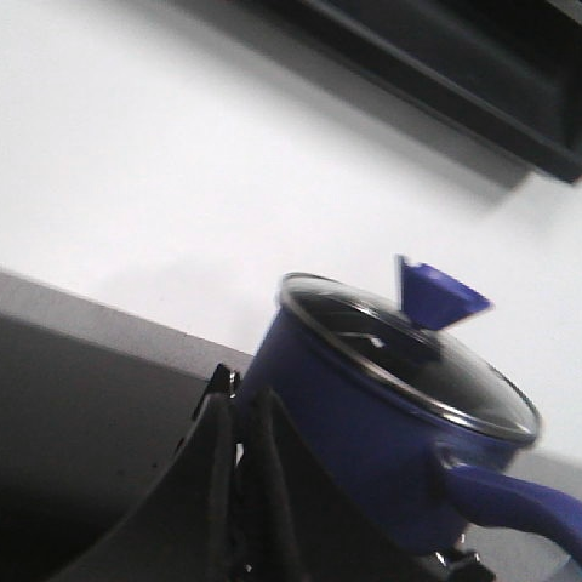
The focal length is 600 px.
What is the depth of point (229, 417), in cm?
9.4
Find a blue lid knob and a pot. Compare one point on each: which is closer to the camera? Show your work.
Blue lid knob: pixel (435, 302), depth ≈ 33.4 cm
Pot: pixel (415, 424), depth ≈ 29.4 cm
Compare the depths: 29.4 < 33.4
Closer to the camera: pot
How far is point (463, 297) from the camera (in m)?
0.326
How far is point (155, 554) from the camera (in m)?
0.059
